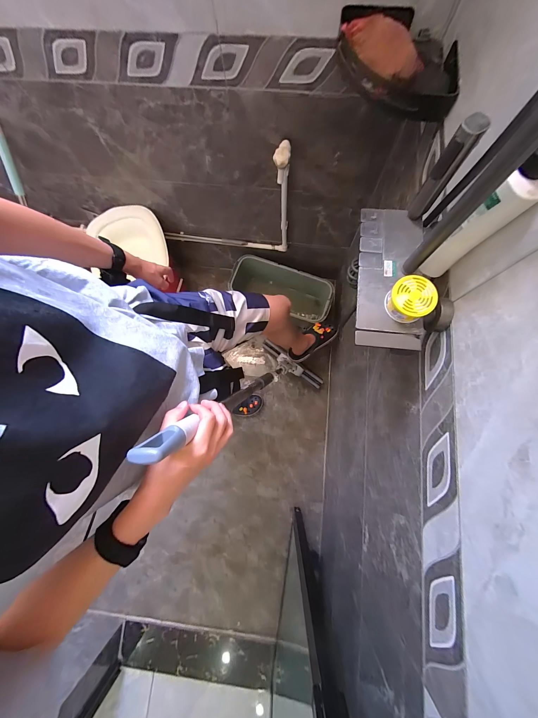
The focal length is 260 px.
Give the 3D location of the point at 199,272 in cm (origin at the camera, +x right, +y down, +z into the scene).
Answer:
(-44.5, -55.3, 163.5)

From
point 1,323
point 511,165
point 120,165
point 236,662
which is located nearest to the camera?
point 1,323

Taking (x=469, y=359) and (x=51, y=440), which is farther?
(x=469, y=359)

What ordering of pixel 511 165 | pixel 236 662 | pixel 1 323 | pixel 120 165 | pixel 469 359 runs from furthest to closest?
1. pixel 236 662
2. pixel 120 165
3. pixel 469 359
4. pixel 511 165
5. pixel 1 323

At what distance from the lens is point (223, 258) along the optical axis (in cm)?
152.0

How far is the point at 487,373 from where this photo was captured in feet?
1.11

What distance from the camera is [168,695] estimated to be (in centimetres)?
129.7

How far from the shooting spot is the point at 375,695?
55.8 centimetres

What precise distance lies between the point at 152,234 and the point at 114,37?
0.67m

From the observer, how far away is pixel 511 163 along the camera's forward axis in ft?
0.82

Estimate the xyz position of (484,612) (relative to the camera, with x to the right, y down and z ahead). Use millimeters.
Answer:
(261, 307, 310)

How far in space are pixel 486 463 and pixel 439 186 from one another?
0.41 metres

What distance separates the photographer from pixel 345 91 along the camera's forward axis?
62.4 centimetres

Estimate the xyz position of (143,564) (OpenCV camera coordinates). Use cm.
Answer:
(-65.0, 106.2, 132.0)

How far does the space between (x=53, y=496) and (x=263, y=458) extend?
4.213 feet

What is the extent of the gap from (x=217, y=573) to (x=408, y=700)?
1062 millimetres

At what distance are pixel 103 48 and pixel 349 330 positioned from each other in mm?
1196

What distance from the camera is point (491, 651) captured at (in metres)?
0.30

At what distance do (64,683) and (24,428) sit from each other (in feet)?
4.92

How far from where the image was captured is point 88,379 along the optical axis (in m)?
0.26

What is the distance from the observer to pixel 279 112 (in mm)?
719

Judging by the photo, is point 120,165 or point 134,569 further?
point 134,569

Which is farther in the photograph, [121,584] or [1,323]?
[121,584]
